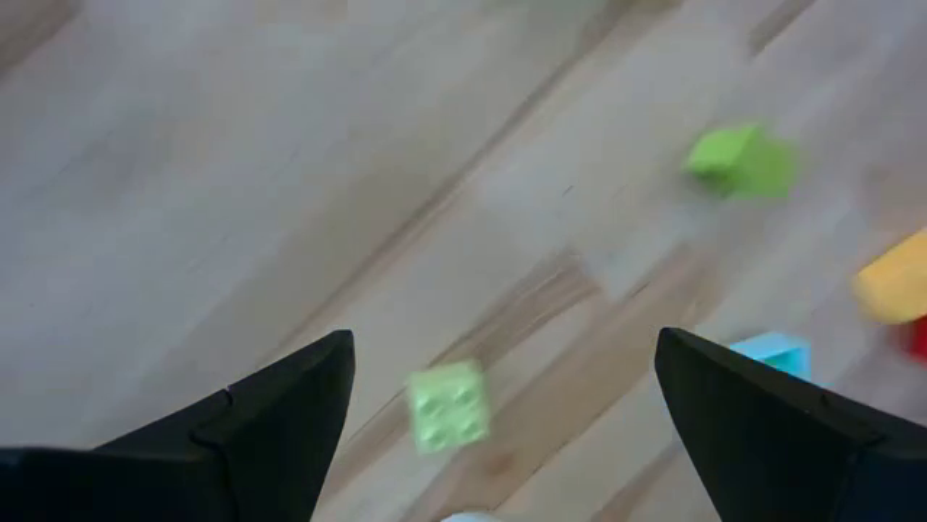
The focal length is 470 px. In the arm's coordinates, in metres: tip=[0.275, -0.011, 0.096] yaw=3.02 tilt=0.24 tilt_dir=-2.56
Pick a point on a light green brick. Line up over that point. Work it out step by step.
Light green brick: pixel (445, 390)
Spot straight below the gripper: (447, 261)
Error right in the image ≈ -0.004 m
Error up in the image ≈ -0.055 m
Image right, in the arm's axes = (cos(yaw), sin(yaw)) = (cos(3.02), sin(3.02)) = (-0.993, 0.121)
Image up, in the arm's axes = (-sin(yaw), cos(yaw)) = (-0.121, -0.993)
Move = error right * image right + error up * image up = -0.004 * (-0.993, 0.121) + (-0.055) * (-0.121, -0.993) = (0.011, 0.054) m
Goal = tip + move = (0.275, -0.011) + (0.011, 0.054) = (0.286, 0.043) m
Distance to move = sqrt(0.011^2 + 0.054^2) = 0.055 m
Lined up to begin with (within 0.02 m)? 0.055 >= 0.02, so no
